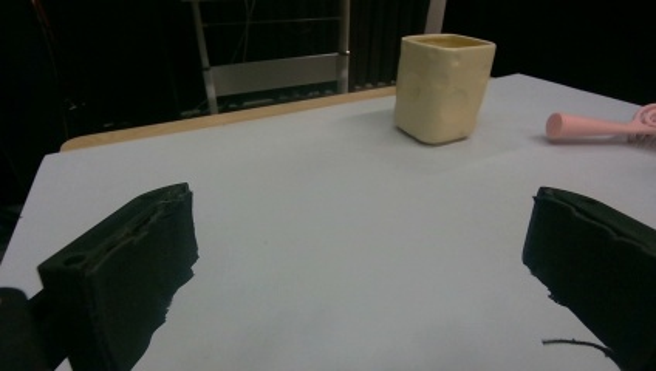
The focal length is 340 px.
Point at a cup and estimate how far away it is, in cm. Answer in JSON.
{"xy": [444, 62], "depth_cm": 34.4}
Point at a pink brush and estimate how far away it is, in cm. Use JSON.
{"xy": [565, 125], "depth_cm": 39.1}
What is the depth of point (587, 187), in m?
0.328
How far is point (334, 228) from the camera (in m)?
0.274
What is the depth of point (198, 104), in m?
1.740
